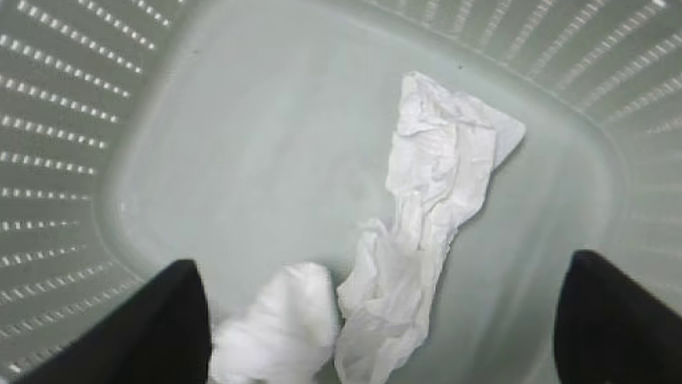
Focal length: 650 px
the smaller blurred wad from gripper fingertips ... 11.4 cm
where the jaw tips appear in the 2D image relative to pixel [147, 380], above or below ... above
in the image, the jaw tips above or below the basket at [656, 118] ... below
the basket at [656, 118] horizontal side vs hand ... right
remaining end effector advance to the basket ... 9.9 cm
